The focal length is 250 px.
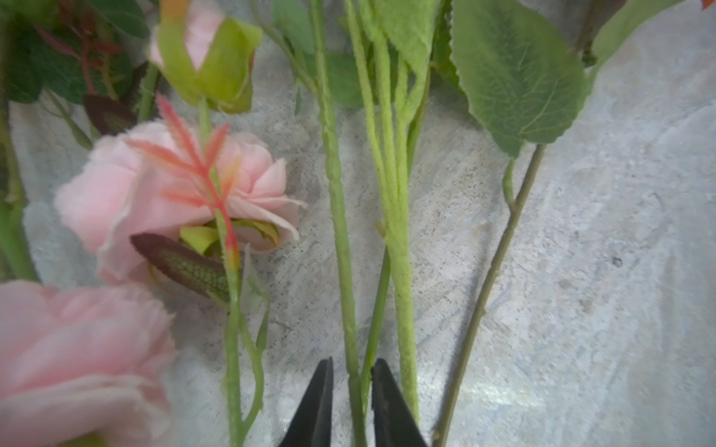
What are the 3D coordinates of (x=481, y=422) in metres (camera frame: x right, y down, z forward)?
(0.061, 0.084, 0.116)

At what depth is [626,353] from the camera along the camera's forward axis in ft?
0.391

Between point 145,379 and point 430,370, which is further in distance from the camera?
point 430,370

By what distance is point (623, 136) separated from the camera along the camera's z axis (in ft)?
0.427

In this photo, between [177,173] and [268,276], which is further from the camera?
[268,276]

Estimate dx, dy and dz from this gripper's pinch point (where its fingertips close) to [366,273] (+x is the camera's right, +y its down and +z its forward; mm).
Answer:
(8, -30, 28)

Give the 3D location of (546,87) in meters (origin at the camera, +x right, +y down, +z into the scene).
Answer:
(0.085, -0.058, 0.109)

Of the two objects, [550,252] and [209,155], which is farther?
[550,252]

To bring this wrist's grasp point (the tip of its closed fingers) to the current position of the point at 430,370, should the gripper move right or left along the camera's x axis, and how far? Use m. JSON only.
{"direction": "right", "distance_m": 0.038}

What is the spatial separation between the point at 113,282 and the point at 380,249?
0.099m

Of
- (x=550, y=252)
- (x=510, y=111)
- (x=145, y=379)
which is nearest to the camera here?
(x=145, y=379)

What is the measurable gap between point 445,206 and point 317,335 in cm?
8.6

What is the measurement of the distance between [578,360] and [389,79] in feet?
0.484

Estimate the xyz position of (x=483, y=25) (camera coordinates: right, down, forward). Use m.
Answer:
(0.051, -0.075, 0.098)

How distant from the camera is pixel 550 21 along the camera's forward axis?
5.38 inches

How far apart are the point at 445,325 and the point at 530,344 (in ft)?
0.136

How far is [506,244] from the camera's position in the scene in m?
0.124

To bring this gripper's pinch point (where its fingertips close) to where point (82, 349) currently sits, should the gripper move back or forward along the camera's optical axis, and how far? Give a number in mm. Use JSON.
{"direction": "back", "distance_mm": 36}

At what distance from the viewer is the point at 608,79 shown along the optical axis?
133 millimetres

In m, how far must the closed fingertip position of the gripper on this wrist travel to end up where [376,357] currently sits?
0.028

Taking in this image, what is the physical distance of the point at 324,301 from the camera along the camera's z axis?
121 mm

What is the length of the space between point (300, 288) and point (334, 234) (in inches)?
1.16

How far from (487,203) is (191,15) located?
13.5cm

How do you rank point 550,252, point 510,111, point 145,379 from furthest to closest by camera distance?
point 550,252 > point 510,111 > point 145,379

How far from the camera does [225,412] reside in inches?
4.53

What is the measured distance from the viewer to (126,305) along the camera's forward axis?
7.3cm

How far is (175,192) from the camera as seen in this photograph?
0.243 feet
